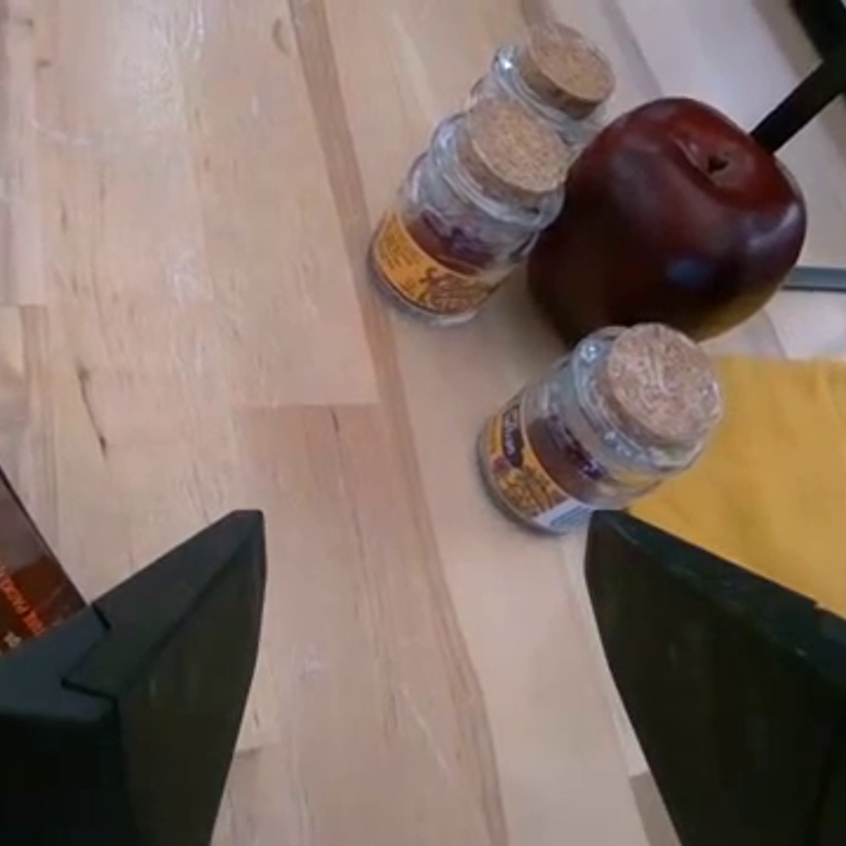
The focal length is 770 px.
Of the cork-topped spice jar near (x=553, y=69) and the dark red round apple, the object with the smaller distance to the gripper's fingertips is the dark red round apple.
The gripper backs away from the small jar near (x=605, y=426) by moving to the left.
The answer for where the small jar near (x=605, y=426) is vertically in the image relative to the dark red round apple is down.
